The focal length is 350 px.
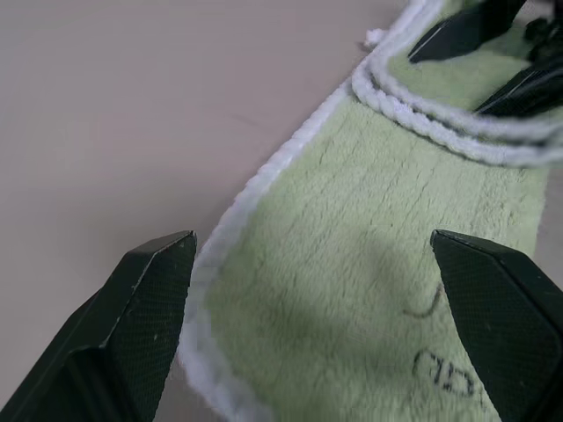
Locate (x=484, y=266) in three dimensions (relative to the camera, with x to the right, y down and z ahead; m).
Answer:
(0.045, 0.012, 0.077)

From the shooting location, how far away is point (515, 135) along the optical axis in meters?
0.161

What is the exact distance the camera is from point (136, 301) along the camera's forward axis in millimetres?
64

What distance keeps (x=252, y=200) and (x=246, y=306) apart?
0.158 feet

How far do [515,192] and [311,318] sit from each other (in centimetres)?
11.3

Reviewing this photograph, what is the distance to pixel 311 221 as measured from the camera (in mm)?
143

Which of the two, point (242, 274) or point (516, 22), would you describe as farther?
point (516, 22)

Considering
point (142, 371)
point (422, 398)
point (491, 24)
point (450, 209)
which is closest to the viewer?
point (142, 371)

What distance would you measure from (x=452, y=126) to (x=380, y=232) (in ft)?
0.242

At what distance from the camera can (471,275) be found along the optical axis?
82 millimetres

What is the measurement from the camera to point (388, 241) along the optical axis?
139 millimetres

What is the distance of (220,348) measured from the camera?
11.2 centimetres

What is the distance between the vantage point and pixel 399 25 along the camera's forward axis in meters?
0.222

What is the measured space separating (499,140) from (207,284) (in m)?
0.150

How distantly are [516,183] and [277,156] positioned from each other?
0.113 metres

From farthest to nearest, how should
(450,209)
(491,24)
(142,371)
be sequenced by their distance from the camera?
(491,24) > (450,209) > (142,371)

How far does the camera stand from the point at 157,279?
0.074 meters

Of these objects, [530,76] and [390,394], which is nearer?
[390,394]

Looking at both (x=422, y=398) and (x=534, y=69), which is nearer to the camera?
(x=422, y=398)

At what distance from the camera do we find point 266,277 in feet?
0.418

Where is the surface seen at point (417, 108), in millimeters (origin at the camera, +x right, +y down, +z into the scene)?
(71, -54, 180)

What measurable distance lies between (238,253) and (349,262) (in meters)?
0.043

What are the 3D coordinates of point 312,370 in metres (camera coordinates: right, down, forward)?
(0.010, 0.051, 0.110)
